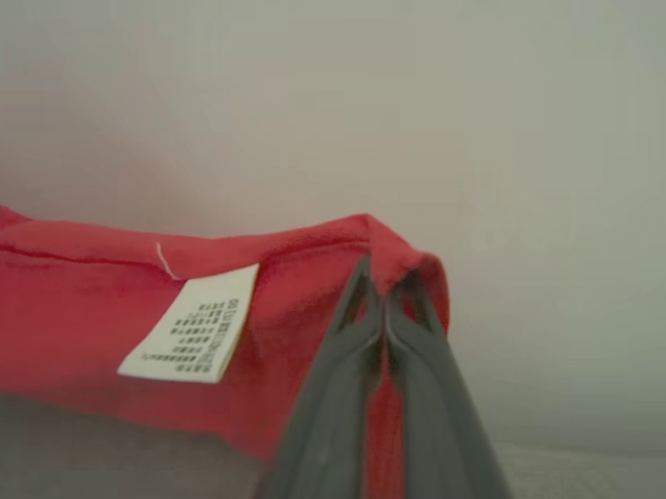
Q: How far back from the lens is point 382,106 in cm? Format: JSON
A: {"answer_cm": 24.2}
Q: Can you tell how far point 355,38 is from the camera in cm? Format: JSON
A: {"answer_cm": 23.2}
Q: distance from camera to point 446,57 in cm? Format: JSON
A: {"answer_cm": 22.2}
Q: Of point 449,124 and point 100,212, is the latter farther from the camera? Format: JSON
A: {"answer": true}
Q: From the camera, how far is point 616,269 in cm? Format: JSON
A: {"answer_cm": 23.8}
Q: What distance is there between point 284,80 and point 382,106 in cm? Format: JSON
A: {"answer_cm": 5.7}
